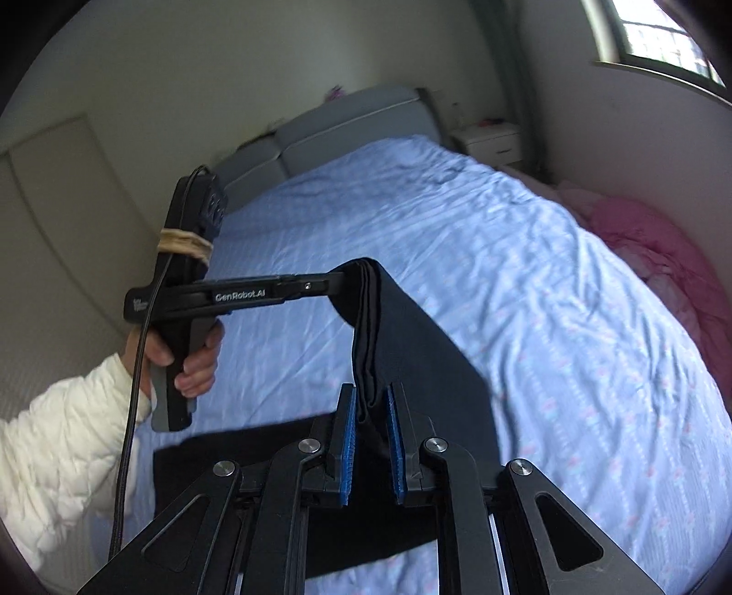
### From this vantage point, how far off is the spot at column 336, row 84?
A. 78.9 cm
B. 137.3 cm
B.

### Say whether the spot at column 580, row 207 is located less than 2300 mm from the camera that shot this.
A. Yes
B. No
A.

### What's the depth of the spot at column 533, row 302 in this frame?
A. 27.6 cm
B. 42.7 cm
B.

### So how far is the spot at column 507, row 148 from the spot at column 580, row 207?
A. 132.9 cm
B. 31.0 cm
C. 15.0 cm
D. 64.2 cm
D.

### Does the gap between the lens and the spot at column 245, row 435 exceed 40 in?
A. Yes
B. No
B.

